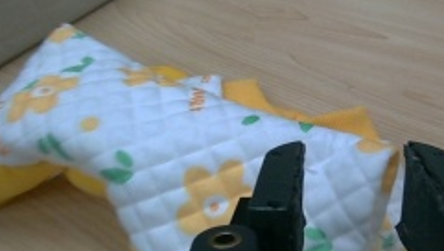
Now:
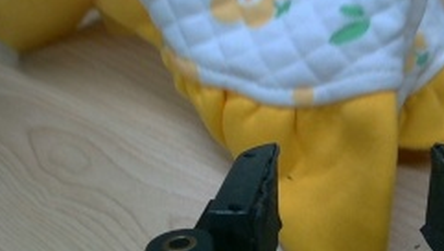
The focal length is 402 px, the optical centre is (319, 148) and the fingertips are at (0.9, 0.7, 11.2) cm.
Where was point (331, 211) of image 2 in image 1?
out of view
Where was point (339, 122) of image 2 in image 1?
out of view
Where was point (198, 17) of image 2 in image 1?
[164, 227]
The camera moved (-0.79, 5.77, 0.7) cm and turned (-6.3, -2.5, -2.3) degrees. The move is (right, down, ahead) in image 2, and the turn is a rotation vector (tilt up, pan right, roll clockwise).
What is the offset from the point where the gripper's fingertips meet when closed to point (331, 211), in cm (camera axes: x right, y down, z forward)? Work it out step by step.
In image 1: out of view, so can't triangulate
Depth ≈ 13.3 cm
Right of the camera = (x − centre x) × depth ÷ focal length = (331 − 319) × 13.3 ÷ 402 = 0.4 cm
Down from the camera = (y − centre y) × depth ÷ focal length = (211 − 148) × 13.3 ÷ 402 = 2.1 cm
Offset = (right, down, depth) − fingertips = (0.4, 2.1, 13.3) − (0.9, 0.7, 11.2) = (-0.5, 1.4, 2.1) cm
Would the fingertips close on that exact spot? no
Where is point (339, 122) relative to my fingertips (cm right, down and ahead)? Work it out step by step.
In image 1: out of view, so can't triangulate
Depth ≈ 13.4 cm
Right of the camera = (x − centre x) × depth ÷ focal length = (339 − 319) × 13.4 ÷ 402 = 0.7 cm
Down from the camera = (y − centre y) × depth ÷ focal length = (122 − 148) × 13.4 ÷ 402 = -0.9 cm
Offset = (right, down, depth) − fingertips = (0.7, -0.9, 13.4) − (0.9, 0.7, 11.2) = (-0.2, -1.6, 2.2) cm
Would the fingertips close on that exact spot? no
